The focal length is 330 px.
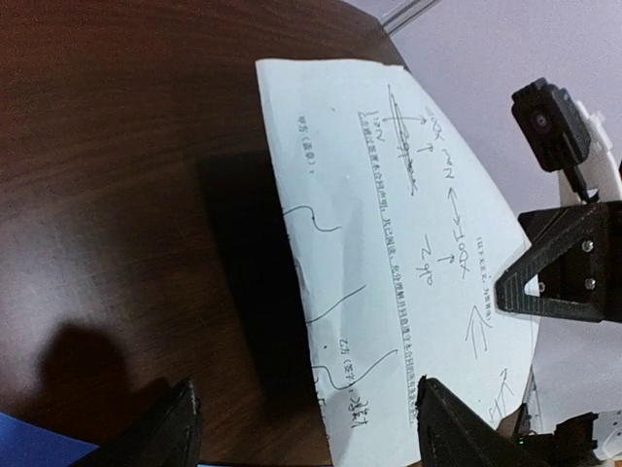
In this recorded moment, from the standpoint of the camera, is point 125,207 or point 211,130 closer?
point 125,207

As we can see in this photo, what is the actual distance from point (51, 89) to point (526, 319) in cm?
26.9

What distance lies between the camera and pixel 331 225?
12.6 centimetres

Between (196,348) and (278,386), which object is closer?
(196,348)

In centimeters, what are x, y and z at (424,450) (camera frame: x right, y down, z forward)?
(3.6, 6.8, 8.2)

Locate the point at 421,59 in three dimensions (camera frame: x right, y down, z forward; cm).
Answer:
(22.1, -33.0, 56.4)

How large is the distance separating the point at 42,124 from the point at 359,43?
38.8cm

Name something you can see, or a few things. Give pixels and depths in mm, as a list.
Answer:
- raised sheet (408, 243): 134 mm

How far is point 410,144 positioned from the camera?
0.137 m

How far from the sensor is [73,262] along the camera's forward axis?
4.46 inches

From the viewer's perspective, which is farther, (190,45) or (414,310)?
(190,45)

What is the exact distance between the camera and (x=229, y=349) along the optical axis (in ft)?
0.489

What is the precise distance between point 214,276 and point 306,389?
0.081m

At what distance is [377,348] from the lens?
0.409 feet

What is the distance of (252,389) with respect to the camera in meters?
0.149

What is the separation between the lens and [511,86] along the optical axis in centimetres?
46.5

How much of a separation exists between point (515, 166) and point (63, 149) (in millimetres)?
610

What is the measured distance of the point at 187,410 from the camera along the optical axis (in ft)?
0.265
